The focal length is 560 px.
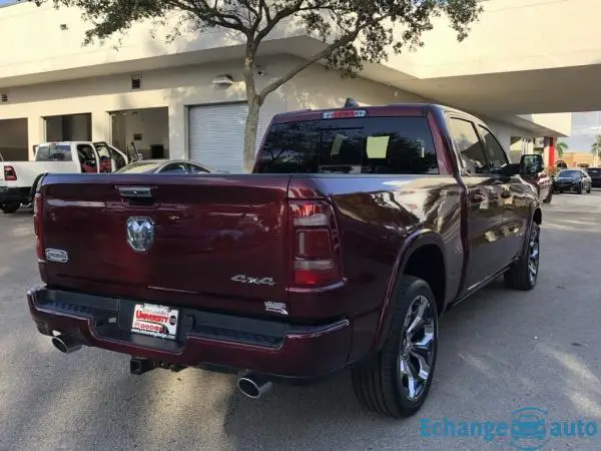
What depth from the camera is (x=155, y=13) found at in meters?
12.5

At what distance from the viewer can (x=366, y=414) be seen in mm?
3512

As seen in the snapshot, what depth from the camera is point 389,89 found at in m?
22.2

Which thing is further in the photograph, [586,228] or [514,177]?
[586,228]

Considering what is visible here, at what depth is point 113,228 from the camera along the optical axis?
3.11 meters

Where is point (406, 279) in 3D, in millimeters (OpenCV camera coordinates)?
(642, 326, 3410)

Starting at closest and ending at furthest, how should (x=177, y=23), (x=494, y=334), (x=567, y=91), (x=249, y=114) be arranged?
(x=494, y=334) < (x=249, y=114) < (x=177, y=23) < (x=567, y=91)

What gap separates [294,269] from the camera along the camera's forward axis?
8.56 feet

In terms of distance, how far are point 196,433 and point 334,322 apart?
1.23 m

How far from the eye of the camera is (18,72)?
2102 cm

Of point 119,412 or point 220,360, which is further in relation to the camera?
point 119,412

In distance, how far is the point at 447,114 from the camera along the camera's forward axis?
176 inches

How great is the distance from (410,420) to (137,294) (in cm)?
181

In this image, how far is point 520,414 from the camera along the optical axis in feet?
11.5

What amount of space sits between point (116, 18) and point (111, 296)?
1016 cm

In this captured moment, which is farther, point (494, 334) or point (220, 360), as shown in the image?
point (494, 334)

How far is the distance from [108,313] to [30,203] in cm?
1454

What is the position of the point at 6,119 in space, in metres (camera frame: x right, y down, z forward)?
(-13.50, -4.85, 25.77)

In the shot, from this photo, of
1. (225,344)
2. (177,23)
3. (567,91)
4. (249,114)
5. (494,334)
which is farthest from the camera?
(567,91)

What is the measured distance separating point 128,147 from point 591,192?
2777cm

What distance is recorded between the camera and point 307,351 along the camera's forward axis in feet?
8.45

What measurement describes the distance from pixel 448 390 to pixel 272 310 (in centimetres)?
181

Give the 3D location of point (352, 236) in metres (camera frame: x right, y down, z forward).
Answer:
(0.25, 0.05, 2.76)
